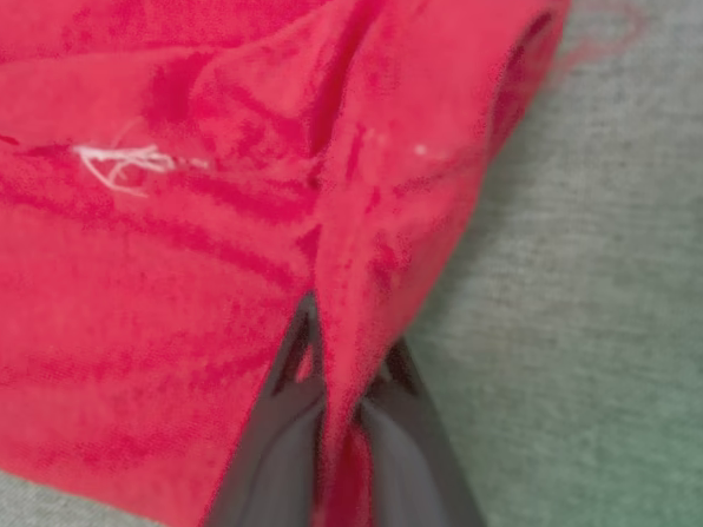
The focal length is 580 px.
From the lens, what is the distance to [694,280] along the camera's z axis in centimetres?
7.8

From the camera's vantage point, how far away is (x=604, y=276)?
8.2 centimetres

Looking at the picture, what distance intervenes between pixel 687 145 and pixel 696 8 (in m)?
0.02

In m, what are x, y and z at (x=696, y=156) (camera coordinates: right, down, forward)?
(0.046, -0.014, 0.078)

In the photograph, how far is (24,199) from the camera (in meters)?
0.12

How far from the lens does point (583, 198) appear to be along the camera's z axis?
0.08 m

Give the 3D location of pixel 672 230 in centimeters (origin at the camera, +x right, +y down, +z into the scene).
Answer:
(4.3, -0.5, 7.9)

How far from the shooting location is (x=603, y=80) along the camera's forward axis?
0.08 metres

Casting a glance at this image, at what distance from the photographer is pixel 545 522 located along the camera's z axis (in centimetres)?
8.6

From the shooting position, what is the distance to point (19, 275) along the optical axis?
11.8 centimetres

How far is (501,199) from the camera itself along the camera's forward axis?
0.284 feet

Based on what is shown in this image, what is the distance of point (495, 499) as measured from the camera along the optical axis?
0.291ft

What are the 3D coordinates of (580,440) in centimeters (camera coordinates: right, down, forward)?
(3.3, 2.6, 8.4)
